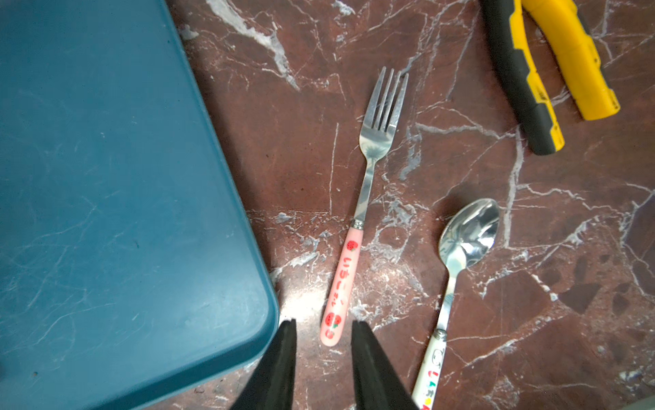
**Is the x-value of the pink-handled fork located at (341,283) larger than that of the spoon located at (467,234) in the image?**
No.

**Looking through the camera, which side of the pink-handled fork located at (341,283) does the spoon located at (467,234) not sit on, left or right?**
Left.

